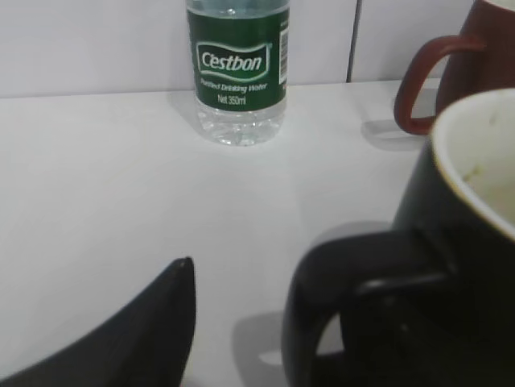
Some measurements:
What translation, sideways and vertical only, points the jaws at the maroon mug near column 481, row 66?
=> 11.6 centimetres to the right / 5.6 centimetres up.
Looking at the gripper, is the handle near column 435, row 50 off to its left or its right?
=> Right.
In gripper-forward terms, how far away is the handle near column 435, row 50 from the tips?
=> 12.1 centimetres.
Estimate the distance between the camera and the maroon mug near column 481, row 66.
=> 21.4 centimetres.
